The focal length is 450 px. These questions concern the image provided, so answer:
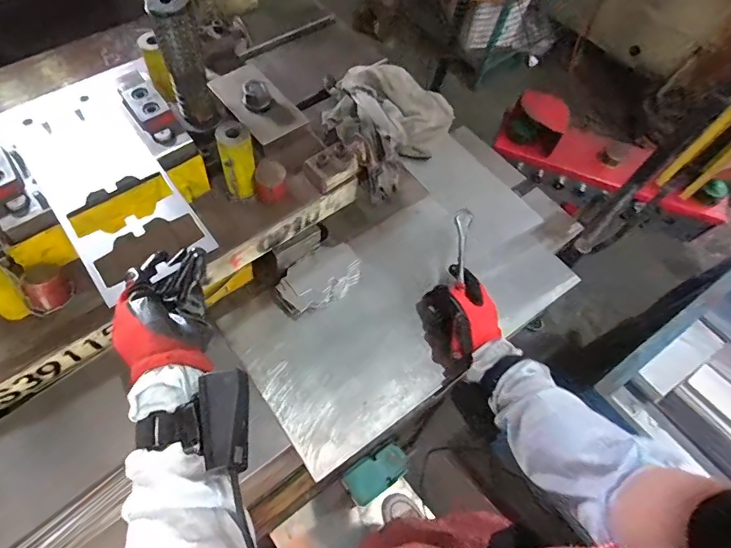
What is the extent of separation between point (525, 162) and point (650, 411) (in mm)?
805

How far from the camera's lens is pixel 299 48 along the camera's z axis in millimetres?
883

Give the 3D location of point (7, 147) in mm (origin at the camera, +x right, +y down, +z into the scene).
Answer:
(-407, -144, 477)

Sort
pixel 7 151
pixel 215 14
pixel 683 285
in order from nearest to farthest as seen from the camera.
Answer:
pixel 7 151 < pixel 215 14 < pixel 683 285

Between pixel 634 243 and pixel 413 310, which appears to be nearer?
pixel 413 310

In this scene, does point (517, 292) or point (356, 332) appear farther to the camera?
point (517, 292)

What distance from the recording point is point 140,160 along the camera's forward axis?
1.617ft

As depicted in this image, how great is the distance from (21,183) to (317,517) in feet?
3.74

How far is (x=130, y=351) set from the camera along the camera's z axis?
36.2 cm

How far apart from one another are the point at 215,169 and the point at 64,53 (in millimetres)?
981

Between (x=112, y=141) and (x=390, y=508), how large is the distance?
118.1cm

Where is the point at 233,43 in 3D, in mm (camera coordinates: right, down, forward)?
(-212, -367, 704)

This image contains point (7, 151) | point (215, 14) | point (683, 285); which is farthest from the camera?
point (683, 285)

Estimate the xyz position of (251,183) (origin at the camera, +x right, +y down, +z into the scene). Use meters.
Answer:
(-0.146, -0.115, 0.564)

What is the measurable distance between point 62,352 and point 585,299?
6.024 ft

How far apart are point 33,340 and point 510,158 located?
1162 mm

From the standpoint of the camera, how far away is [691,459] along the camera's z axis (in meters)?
1.37

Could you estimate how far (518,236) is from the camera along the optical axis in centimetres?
78.2

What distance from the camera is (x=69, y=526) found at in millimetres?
476

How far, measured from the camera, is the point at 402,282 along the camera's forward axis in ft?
2.30

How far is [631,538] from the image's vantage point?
36.2 cm

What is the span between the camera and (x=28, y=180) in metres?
0.46

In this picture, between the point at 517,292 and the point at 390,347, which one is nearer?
the point at 390,347
